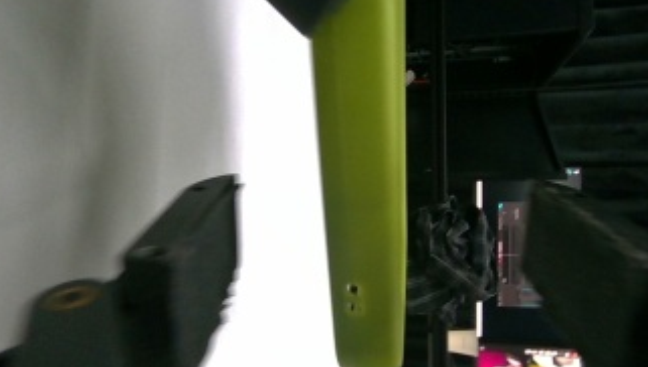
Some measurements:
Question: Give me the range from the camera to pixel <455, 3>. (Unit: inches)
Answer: 49.1 inches.

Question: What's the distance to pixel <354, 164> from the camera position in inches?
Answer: 3.9 inches.

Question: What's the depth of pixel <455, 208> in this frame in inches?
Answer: 43.2 inches.

